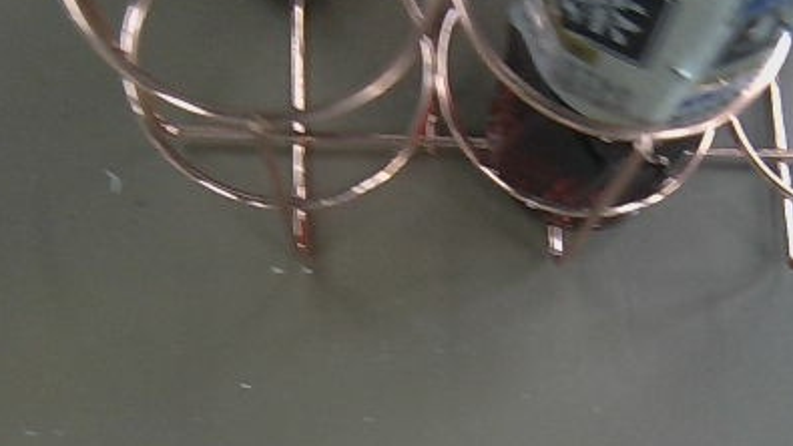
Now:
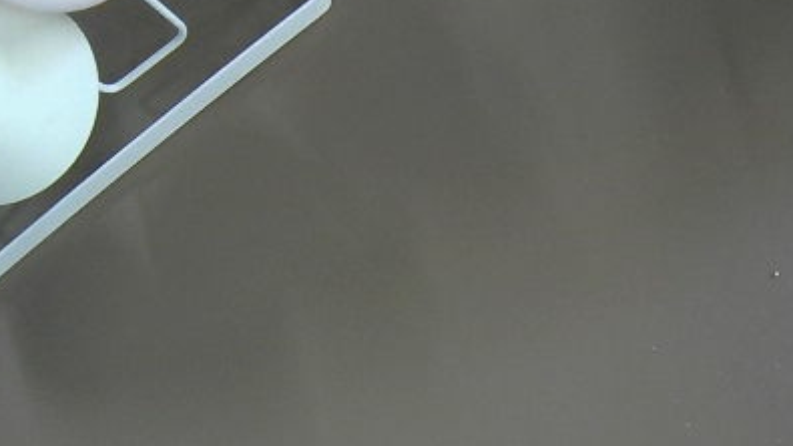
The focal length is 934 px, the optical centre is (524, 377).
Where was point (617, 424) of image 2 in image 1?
out of view
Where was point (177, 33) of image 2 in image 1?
out of view
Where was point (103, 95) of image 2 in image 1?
out of view
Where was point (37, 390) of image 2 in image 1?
out of view
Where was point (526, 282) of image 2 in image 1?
out of view
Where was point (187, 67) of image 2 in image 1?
out of view
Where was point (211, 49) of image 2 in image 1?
out of view
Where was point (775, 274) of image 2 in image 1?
out of view
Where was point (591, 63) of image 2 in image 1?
out of view
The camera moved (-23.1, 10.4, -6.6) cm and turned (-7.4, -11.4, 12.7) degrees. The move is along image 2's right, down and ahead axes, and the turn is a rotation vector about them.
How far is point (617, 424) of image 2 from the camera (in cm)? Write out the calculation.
Match in image 1: out of view, so can't triangulate
Estimated depth ≈ 39.6 cm
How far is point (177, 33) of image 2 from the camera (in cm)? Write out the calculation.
Match in image 1: out of view, so can't triangulate
Estimated depth ≈ 40.5 cm
